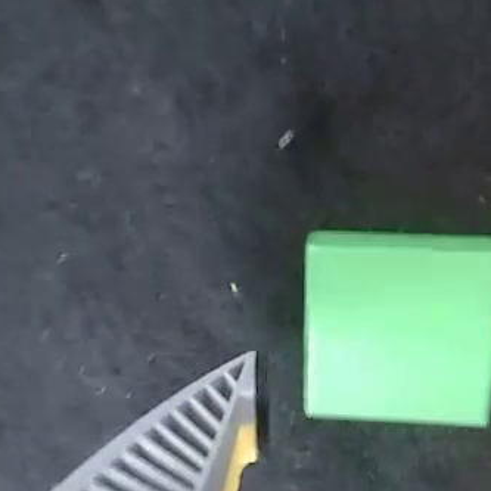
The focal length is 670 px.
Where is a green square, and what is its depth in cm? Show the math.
Position in the image: (404, 326)
Edge pixels: (403, 422), (409, 233)
Apparent size = √((409 − 403)² + (422 − 233)²) = 189 px
Physical size ≈ 3.6 cm
Depth = focal length × physical size ÷ apparent size = 670 × 3.6 ÷ 189 = 12.8 cm
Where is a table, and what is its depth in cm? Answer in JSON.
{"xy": [65, 120], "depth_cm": 12.4}
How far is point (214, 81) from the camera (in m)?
0.119
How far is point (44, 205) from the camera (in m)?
0.130
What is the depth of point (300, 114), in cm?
12.0
